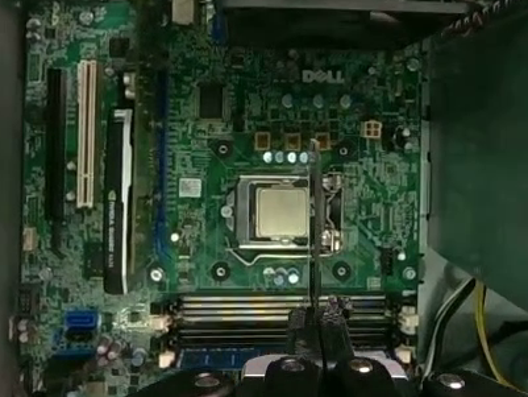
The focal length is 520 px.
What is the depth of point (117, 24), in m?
0.32
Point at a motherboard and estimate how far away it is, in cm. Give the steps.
Position in the image: (175, 140)
Opposite edges: (23, 193), (418, 200)
Apparent span = sqrt((418 - 23)^2 + (200 - 193)^2) = 395 px
True span: about 24.3 cm
Depth = focal length * true span / apparent span = 520 * 24.3 / 395 = 32.0 cm
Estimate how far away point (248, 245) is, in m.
0.32
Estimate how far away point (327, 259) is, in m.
0.33
